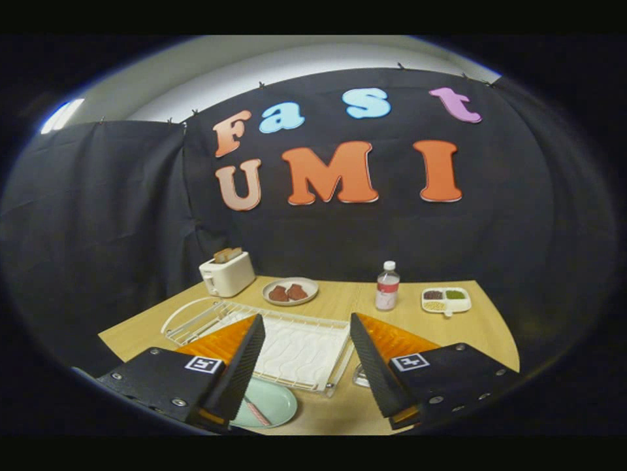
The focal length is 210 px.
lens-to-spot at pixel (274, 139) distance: 816 mm
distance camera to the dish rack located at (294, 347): 438 mm
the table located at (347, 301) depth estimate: 630 mm
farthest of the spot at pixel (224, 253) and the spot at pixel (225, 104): the spot at pixel (225, 104)
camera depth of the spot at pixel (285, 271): 950 mm
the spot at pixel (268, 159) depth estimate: 853 mm
